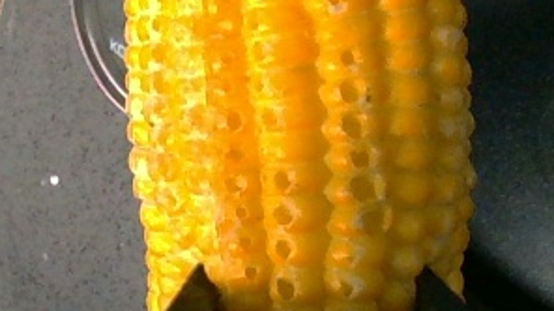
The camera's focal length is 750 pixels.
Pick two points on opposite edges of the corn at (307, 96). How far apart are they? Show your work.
Actual size ≈ 4.5 cm
Edge pixels: (130, 103), (467, 91)
Apparent size = √((467 − 130)² + (103 − 91)²) = 337 px
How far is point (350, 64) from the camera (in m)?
0.089
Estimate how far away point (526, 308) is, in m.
0.229
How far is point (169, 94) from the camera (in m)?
0.096
